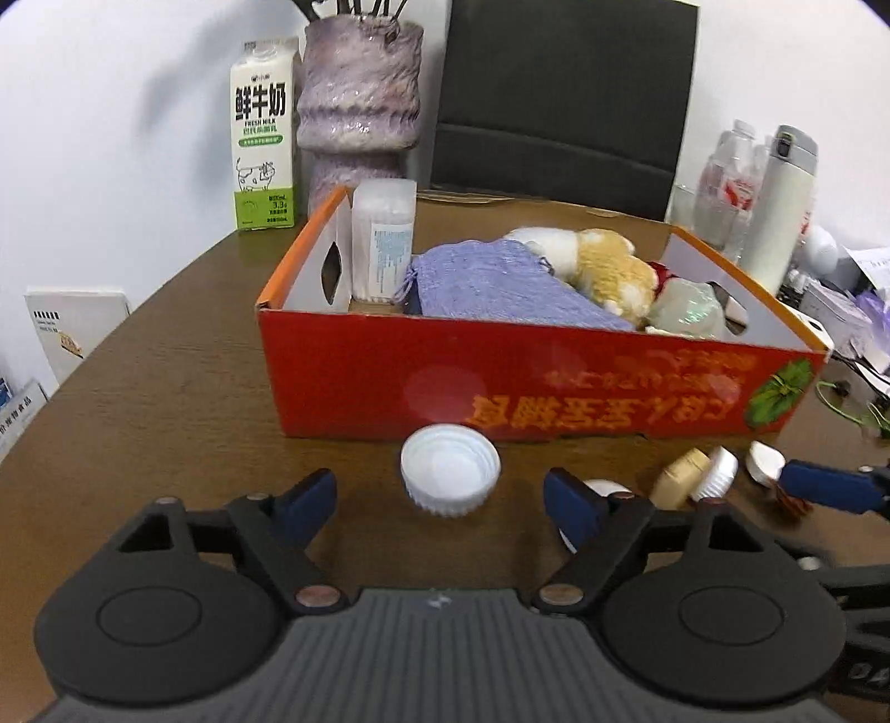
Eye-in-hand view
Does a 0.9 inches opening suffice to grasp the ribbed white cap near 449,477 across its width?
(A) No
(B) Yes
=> A
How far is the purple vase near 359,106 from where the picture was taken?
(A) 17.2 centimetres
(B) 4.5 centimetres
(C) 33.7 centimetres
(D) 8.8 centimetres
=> C
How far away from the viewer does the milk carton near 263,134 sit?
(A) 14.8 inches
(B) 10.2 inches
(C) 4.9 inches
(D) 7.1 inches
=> A
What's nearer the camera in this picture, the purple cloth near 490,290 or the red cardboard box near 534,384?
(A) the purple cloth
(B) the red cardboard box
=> B
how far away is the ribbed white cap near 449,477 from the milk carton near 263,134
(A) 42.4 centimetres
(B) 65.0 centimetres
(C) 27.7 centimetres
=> A
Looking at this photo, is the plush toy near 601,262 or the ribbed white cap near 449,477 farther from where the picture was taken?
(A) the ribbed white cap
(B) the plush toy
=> B
